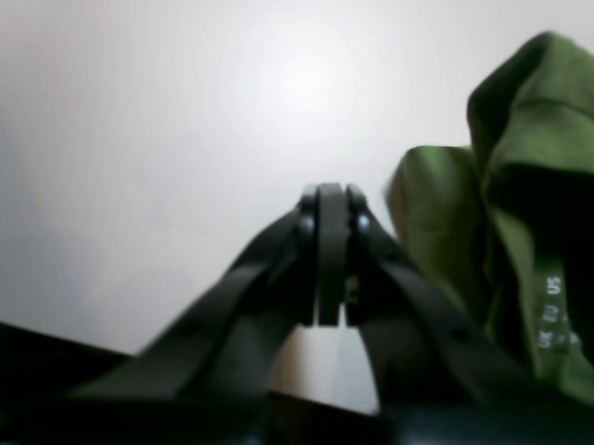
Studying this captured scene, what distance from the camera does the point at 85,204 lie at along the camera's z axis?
0.619 ft

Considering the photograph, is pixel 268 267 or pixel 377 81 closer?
pixel 268 267

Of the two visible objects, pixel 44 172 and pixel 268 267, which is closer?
pixel 268 267

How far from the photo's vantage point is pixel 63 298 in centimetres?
18.5

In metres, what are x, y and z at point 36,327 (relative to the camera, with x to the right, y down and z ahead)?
(-0.135, 0.055, 0.184)

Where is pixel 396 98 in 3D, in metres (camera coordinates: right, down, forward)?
(0.060, -0.074, 0.197)

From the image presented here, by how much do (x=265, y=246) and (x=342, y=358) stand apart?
0.403 ft

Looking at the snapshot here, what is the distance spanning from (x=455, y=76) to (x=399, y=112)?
43 millimetres

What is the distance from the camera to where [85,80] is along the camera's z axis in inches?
7.56

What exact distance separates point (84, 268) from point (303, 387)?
0.13 metres

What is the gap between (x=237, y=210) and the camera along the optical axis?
0.19 m

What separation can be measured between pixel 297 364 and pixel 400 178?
0.397 feet

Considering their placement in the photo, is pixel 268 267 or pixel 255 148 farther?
pixel 255 148

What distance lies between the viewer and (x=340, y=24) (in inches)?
7.78

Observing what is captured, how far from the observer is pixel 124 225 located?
18.9 centimetres

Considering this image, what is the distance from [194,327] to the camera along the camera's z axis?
0.07 metres

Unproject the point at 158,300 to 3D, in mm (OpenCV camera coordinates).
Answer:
(-74, 42, 186)

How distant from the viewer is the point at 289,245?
9.4 cm

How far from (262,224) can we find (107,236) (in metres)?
0.08

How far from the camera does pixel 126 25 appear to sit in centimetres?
19.5
